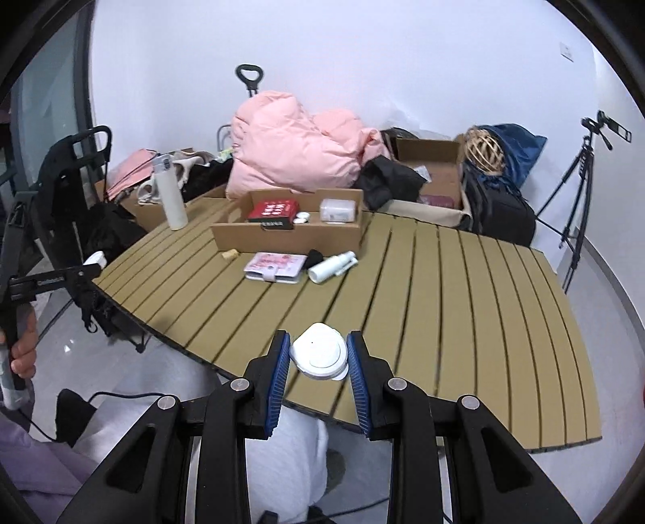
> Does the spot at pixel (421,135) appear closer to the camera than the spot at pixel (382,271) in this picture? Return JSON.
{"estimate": false}
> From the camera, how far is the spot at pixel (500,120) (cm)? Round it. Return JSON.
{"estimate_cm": 69}
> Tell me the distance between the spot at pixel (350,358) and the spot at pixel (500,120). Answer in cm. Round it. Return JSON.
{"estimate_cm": 119}
